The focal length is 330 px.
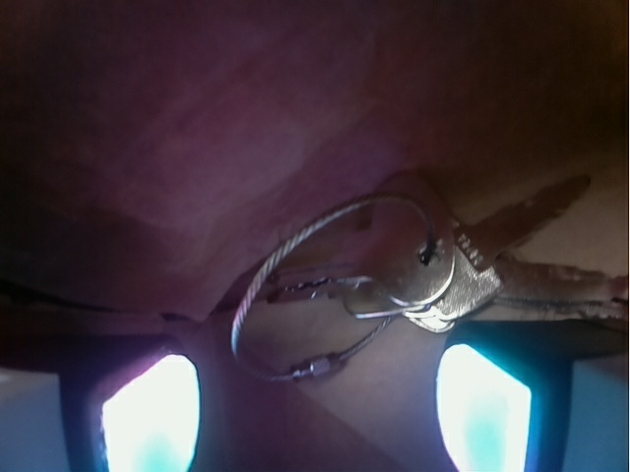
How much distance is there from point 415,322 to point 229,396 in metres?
0.062

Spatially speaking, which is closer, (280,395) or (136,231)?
(136,231)

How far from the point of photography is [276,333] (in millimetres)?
100

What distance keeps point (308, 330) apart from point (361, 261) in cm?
2.6

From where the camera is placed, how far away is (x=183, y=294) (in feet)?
0.268

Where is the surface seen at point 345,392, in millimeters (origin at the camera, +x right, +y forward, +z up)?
(13, 89, -42)

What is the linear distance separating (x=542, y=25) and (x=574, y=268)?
56 millimetres

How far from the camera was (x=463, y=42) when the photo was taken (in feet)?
0.208

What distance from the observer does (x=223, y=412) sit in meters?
0.100

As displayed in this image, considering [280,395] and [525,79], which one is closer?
[525,79]

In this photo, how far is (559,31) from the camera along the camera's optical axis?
0.063m

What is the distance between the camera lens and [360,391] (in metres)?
0.088

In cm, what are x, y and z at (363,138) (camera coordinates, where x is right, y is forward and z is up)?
(1.5, 7.3, 2.3)

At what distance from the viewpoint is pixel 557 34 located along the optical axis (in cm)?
6.4

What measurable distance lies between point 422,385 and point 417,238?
1.51 inches

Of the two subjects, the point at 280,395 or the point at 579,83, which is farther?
the point at 280,395

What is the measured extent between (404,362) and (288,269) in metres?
0.041

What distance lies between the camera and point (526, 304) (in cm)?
7.7

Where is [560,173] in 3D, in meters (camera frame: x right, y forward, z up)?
(0.068, 0.080, 0.018)

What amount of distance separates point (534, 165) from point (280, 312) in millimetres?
82

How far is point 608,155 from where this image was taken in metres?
0.076
